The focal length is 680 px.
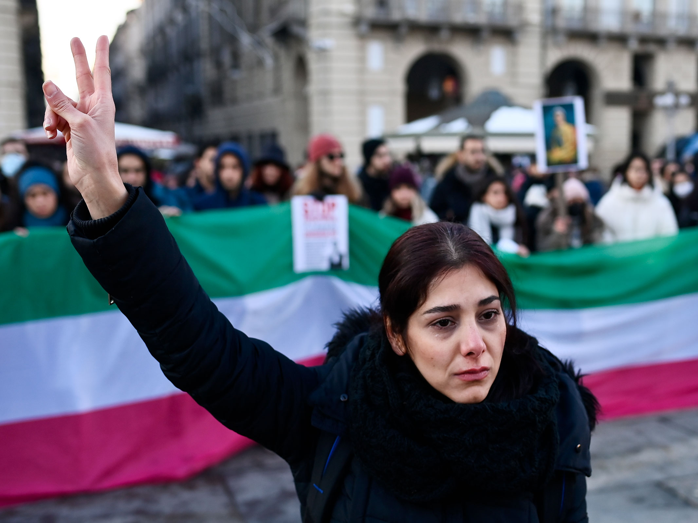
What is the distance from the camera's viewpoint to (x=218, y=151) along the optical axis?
5.49 m

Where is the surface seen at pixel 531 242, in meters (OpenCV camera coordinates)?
(1.53, -0.16, 5.73)

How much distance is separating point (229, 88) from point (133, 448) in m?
33.2

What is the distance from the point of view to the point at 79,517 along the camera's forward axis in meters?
3.56

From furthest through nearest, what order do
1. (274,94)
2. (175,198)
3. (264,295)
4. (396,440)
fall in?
(274,94) → (175,198) → (264,295) → (396,440)

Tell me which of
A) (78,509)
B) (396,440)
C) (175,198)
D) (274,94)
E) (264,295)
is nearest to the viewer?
(396,440)

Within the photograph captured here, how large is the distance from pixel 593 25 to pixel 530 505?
2874cm

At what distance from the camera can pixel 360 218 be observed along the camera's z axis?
4.58m

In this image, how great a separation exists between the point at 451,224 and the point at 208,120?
39.3 metres

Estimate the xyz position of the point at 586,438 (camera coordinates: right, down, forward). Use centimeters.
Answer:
(57, 42, 163)

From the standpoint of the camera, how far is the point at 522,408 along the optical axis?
1.52 meters

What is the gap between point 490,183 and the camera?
5239 mm

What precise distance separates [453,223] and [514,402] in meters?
0.45

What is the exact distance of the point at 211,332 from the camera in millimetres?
1481

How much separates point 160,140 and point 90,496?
13402 mm

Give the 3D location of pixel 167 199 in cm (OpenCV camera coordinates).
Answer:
(-138, -48, 525)

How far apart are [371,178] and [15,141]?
399 cm

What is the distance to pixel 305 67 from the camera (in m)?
26.6

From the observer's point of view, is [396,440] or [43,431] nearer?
[396,440]

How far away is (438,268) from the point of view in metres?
1.52

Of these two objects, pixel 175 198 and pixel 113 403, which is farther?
pixel 175 198

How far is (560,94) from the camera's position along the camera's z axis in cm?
2973

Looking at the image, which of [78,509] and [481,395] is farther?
[78,509]
